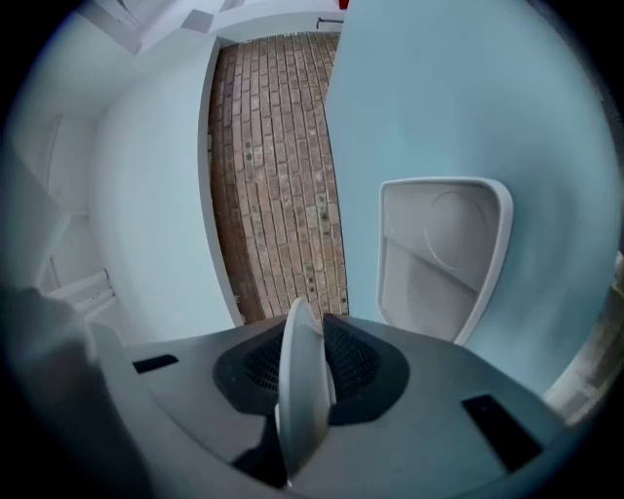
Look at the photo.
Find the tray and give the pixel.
column 444, row 254
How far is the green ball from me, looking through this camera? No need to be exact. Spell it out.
Not in the image.
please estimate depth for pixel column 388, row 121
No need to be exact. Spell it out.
Twenty-three centimetres.
